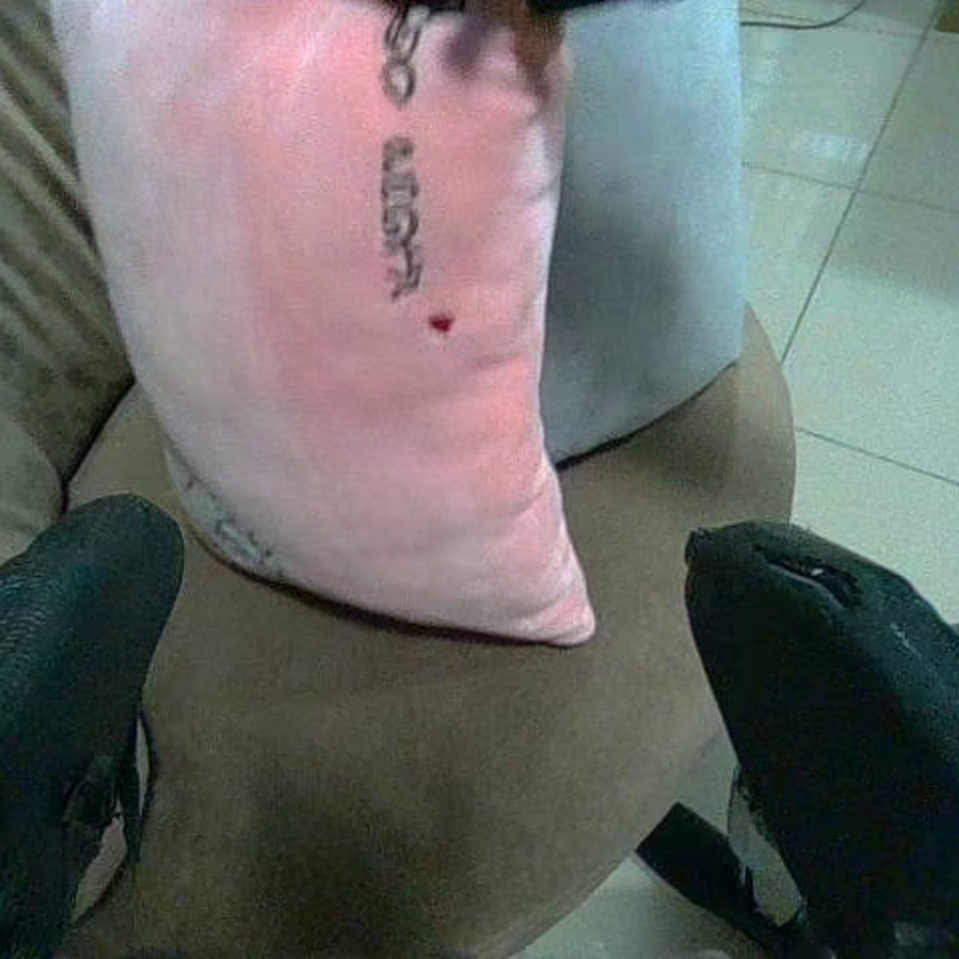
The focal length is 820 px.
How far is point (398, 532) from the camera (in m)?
0.393
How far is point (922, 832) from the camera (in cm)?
6.5
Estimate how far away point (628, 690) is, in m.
0.485
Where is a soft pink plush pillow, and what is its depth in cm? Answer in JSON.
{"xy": [320, 178], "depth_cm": 28.9}
